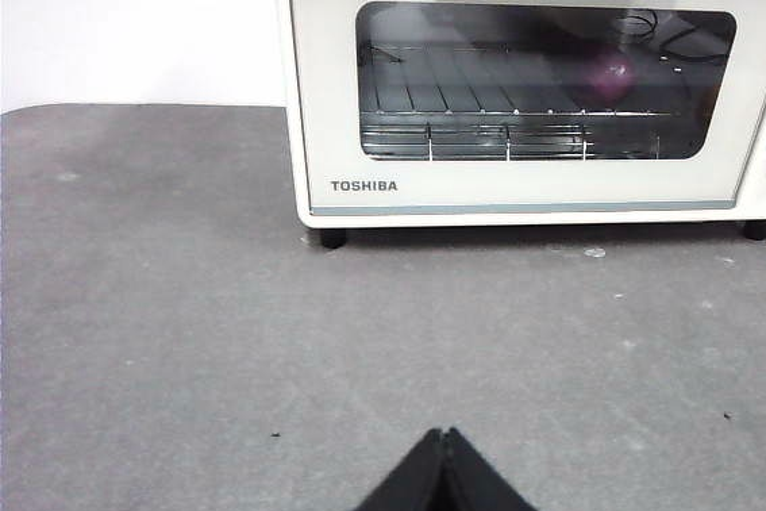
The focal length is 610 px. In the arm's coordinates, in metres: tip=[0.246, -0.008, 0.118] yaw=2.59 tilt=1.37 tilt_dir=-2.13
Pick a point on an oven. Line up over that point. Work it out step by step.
Oven: at (655, 100)
Spot straight below the gripper: below the picture
Error right in the picture ≈ 0.131 m
Error up in the picture ≈ 0.312 m
Picture right, in the arm's axes = (cos(yaw), sin(yaw)) = (cos(2.59), sin(2.59)) = (-0.852, 0.524)
Picture up, in the arm's axes = (-sin(yaw), cos(yaw)) = (-0.524, -0.852)
Move = error right × picture right + error up × picture up = 0.131 × (-0.852, 0.524) + 0.312 × (-0.524, -0.852) = (-0.275, -0.197) m
Goal = tip + move = (0.246, -0.008) + (-0.275, -0.197) = (-0.029, -0.205) m
Distance to move = √((-0.275)² + (-0.197)²) = 0.338 m
Lined up to begin with (within 0.02 m)? 0.338 ≥ 0.02, so no
